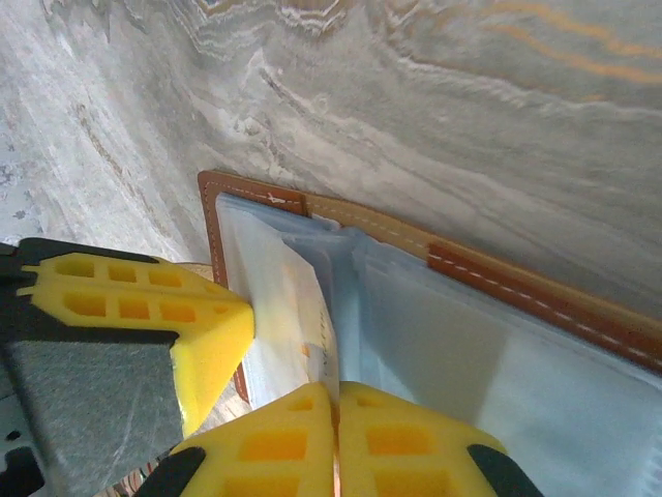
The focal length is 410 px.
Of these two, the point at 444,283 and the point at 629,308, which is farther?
the point at 444,283

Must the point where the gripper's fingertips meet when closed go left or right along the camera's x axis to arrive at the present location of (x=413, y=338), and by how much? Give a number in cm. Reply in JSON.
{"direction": "right", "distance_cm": 1.8}

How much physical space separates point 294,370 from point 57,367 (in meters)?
0.063

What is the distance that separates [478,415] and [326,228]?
0.056m

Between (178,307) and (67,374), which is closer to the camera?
(67,374)

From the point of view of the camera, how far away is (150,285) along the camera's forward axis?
0.405ft

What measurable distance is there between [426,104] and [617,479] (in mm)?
74

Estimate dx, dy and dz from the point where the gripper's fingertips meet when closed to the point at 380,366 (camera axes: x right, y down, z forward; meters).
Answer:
(0.011, -0.005, 0.012)

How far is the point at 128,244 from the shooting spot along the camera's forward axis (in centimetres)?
25.3

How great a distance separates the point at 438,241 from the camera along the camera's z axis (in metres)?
0.083

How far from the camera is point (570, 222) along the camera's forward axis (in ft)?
0.213

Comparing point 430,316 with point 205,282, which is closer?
point 430,316

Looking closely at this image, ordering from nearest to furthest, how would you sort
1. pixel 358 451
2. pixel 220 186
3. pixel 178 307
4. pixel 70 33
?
pixel 358 451
pixel 178 307
pixel 220 186
pixel 70 33

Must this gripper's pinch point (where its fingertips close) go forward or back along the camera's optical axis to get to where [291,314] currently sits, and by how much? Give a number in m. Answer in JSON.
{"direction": "forward", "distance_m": 0.024}

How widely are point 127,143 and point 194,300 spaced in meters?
0.116

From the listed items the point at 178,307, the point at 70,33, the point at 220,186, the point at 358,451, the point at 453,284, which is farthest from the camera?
the point at 70,33

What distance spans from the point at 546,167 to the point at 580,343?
0.030 m

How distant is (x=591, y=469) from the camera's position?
7.1 cm

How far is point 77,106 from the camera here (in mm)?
240

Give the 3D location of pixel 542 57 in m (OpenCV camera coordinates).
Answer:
(0.032, -0.029, 0.060)

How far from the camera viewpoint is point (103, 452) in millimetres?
105

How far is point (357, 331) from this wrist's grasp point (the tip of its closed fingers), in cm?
1.9

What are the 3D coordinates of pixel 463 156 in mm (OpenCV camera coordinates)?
(24, -17, 75)

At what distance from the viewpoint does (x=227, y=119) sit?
128 millimetres

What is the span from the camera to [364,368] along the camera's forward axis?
110mm

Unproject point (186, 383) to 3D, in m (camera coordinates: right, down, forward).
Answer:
(-0.040, 0.037, 0.110)

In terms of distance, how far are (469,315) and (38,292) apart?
103 mm
